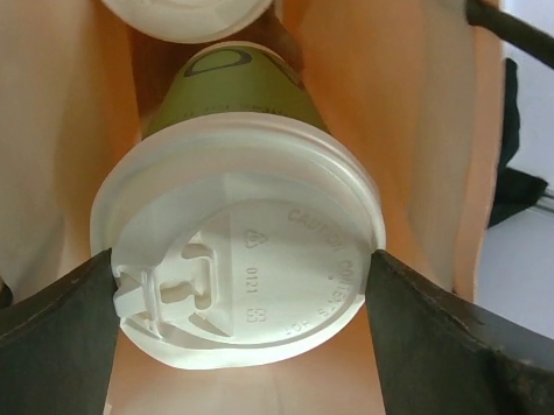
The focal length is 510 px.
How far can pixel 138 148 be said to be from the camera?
128 mm

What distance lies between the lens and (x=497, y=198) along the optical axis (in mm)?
808

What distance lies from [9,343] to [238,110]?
87 mm

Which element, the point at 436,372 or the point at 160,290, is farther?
the point at 160,290

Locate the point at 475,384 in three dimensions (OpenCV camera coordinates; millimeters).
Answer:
(30, 27, 79)

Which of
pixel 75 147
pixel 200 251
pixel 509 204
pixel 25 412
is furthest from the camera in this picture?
pixel 509 204

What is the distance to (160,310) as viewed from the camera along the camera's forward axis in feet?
0.46

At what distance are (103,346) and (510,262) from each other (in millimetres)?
771

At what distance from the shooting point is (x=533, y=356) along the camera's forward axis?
7.3 cm

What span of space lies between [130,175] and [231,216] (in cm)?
2.8

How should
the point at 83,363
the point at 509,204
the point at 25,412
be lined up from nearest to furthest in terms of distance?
the point at 25,412 < the point at 83,363 < the point at 509,204

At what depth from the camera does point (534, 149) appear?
0.80 meters

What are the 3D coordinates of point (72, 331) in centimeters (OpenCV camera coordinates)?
(-4.2, 2.6, 10.2)

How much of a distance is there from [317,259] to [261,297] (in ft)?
0.06

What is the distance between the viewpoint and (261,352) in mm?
158

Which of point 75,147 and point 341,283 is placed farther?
point 75,147

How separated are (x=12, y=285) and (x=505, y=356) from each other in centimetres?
13.0

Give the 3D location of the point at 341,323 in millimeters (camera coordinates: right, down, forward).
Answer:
(19, 35, 153)

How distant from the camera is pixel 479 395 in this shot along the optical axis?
0.255 feet

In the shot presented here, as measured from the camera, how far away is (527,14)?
2.205 ft

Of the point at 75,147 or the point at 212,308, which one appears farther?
the point at 75,147

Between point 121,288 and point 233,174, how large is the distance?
0.04 metres

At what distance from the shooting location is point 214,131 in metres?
0.12
